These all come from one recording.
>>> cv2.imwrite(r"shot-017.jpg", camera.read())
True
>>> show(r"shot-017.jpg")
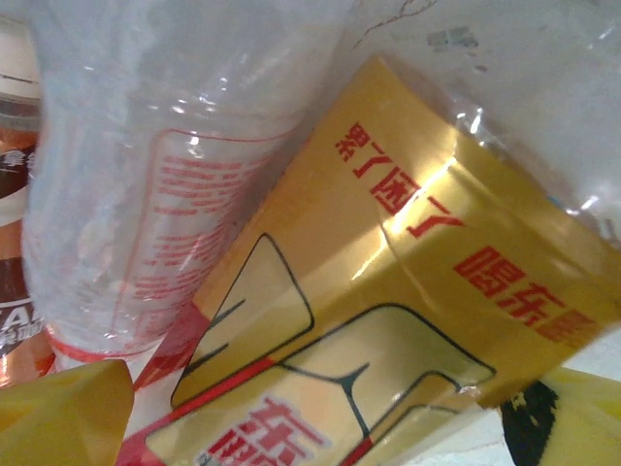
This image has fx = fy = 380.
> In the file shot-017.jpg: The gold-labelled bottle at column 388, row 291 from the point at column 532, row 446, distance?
4.7 centimeters
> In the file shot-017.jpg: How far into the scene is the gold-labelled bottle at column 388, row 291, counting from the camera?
6.9 centimeters
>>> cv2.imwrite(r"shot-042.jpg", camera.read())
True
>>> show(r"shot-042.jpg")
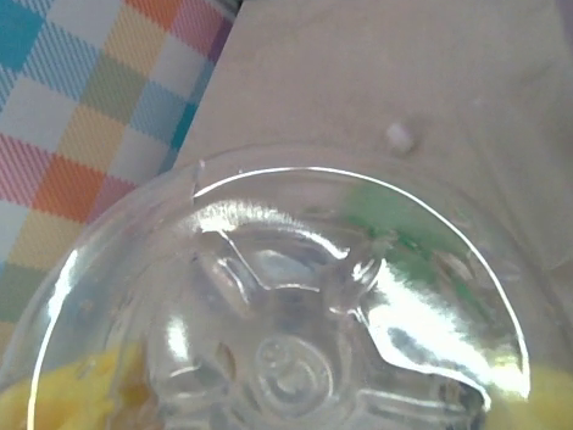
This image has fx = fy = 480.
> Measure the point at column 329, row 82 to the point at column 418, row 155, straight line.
18.2 centimeters
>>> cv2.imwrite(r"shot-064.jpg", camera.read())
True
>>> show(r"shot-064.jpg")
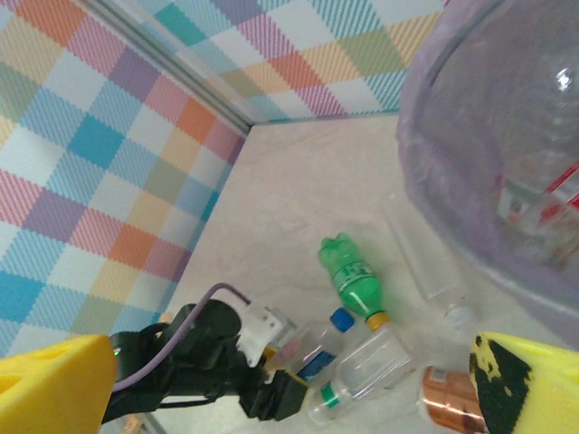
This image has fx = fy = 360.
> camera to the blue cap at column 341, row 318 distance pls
49.7 centimeters
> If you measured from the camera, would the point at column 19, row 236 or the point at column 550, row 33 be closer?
The point at column 550, row 33
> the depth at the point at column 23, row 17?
63.8 centimeters
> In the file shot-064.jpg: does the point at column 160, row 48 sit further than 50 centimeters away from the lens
Yep
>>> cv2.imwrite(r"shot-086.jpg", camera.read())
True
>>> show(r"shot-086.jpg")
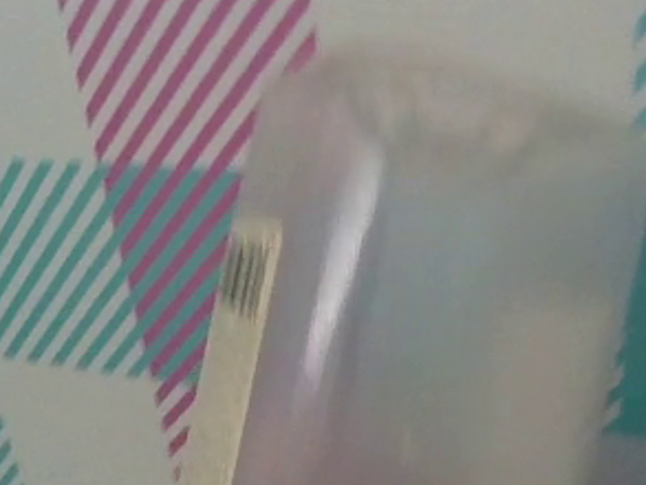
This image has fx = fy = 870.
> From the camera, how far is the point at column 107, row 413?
35.3 centimeters
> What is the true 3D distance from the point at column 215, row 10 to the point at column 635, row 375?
16.4 centimeters
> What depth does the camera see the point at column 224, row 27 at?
25.9 centimeters
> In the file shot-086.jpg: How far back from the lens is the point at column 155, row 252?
30.7 centimeters
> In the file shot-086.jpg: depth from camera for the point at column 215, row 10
25.8 centimeters
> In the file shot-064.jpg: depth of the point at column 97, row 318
79.5 centimeters
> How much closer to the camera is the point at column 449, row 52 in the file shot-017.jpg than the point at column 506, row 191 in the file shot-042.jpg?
33.3 centimeters
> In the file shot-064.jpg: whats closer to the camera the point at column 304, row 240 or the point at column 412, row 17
The point at column 412, row 17
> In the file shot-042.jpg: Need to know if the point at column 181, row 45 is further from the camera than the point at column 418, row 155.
Yep
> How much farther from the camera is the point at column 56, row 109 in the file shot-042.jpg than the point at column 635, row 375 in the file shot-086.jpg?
45.6 centimeters
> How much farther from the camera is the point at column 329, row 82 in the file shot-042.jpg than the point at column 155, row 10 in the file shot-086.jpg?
34.9 centimeters
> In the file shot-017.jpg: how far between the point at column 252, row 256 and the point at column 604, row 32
9.1 centimeters
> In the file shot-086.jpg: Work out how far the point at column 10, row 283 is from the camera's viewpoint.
34.4 centimeters
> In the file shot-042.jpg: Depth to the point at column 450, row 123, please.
48.3 centimeters
